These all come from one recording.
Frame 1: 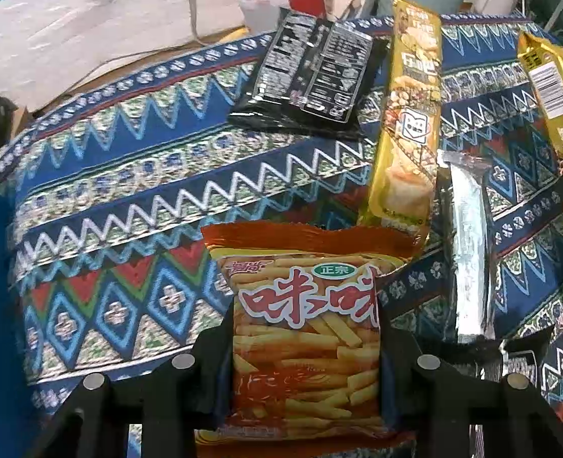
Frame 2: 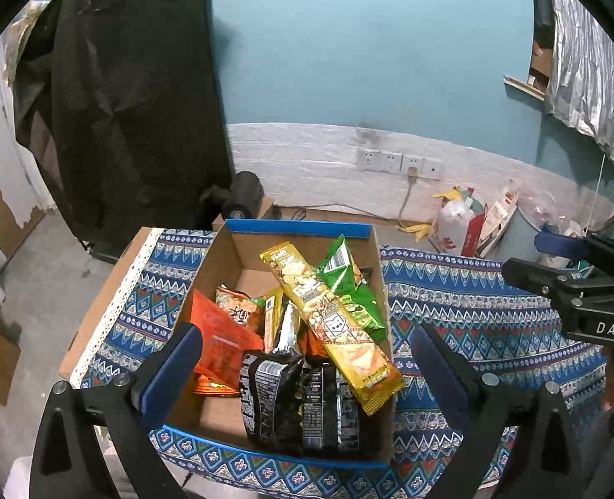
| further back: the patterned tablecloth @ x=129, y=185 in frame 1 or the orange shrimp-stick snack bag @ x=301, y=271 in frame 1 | The patterned tablecloth. |
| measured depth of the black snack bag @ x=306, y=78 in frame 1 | 18.5 cm. |
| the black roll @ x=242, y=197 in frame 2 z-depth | 89.2 cm. |
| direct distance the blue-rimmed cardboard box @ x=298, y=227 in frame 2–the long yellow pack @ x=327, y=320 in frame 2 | 17.0 cm. |
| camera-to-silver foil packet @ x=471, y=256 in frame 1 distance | 15.4 cm. |
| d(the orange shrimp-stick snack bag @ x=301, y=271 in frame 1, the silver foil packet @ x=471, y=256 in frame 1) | 11.9 cm. |
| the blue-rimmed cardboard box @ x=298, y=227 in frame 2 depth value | 37.0 cm. |
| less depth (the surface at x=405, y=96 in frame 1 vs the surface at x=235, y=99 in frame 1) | The surface at x=405, y=96 in frame 1. |
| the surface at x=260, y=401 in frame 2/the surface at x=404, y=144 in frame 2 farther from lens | The surface at x=404, y=144 in frame 2. |
